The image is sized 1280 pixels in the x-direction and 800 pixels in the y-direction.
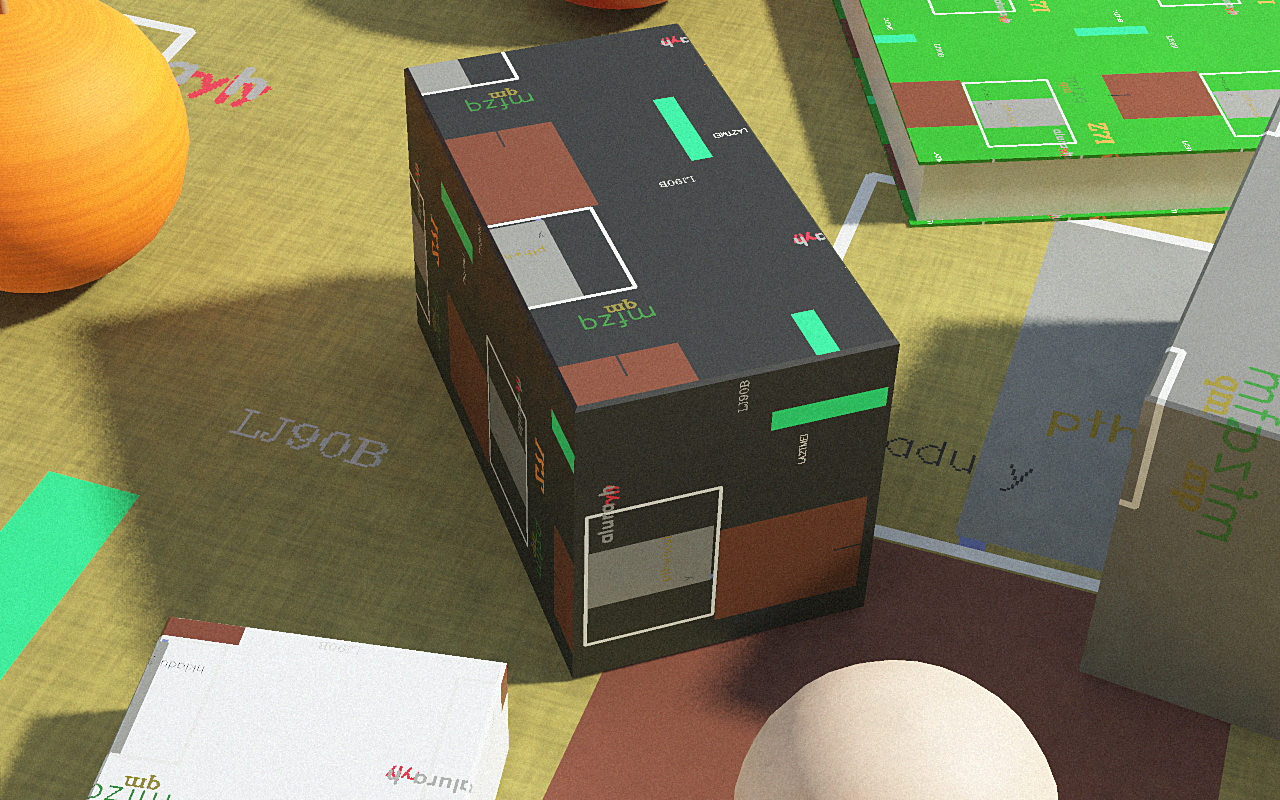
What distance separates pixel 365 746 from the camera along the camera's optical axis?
0.38m

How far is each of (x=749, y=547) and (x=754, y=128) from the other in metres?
0.19

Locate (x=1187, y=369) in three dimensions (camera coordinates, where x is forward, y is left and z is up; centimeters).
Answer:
(39.2, -10.1, 0.6)

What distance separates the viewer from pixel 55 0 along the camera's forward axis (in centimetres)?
49.4

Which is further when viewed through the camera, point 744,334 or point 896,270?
point 896,270

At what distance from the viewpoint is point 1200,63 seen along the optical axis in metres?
0.57

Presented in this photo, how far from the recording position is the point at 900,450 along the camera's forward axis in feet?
1.59

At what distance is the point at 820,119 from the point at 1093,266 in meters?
0.09

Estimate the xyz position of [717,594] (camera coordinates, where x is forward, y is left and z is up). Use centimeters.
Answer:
(42.8, -1.6, -3.9)

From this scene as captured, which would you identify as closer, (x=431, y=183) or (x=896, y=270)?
(x=431, y=183)

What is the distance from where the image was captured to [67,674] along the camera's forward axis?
1.405ft

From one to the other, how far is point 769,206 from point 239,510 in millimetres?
134

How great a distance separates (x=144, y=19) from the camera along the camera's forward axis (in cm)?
61.7

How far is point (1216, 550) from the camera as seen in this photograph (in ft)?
1.31

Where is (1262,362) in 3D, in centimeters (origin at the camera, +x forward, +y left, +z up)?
(39.4, -11.5, 0.7)

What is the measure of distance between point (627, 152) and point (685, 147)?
1.2 cm

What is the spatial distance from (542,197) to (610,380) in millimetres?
58

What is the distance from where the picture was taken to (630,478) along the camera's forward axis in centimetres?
39.9

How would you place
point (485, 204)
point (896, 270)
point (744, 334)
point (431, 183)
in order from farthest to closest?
point (896, 270)
point (431, 183)
point (485, 204)
point (744, 334)

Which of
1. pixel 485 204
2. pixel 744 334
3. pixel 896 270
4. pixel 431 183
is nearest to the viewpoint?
pixel 744 334

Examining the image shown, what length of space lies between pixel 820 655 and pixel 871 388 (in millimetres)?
64

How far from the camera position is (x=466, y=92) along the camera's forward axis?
1.508 ft

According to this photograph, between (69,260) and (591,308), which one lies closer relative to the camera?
(591,308)
